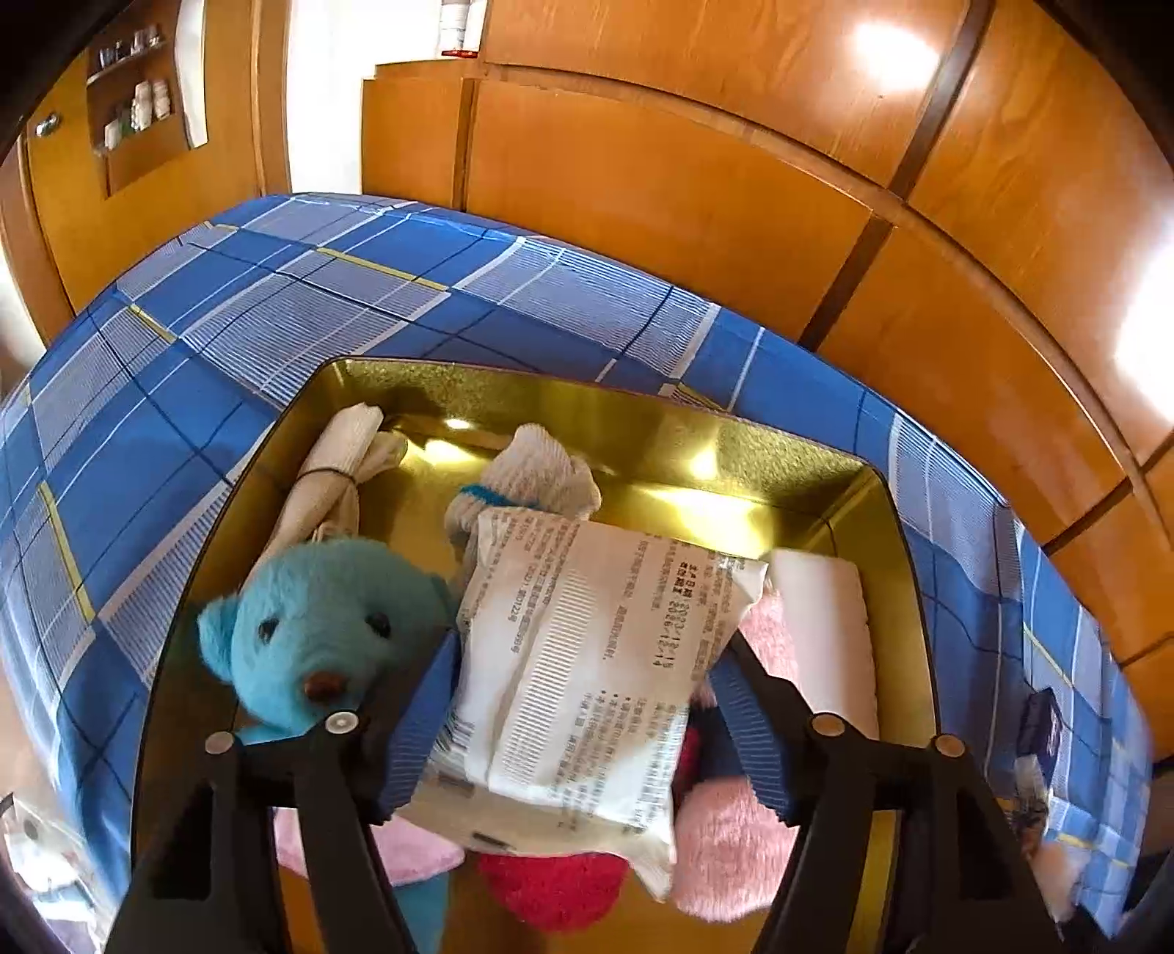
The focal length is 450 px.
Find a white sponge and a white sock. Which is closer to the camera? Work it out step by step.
White sponge: at (828, 617), depth ≈ 17.1 cm
White sock: at (535, 476), depth ≈ 14.4 cm
Compare the depths: 14.4 < 17.1
Answer: white sock
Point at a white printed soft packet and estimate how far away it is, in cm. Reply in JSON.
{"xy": [588, 675], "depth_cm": 10.0}
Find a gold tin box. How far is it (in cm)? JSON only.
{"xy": [734, 448], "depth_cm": 19.3}
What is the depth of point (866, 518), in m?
0.188
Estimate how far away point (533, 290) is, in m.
0.292
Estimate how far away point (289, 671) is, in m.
0.086
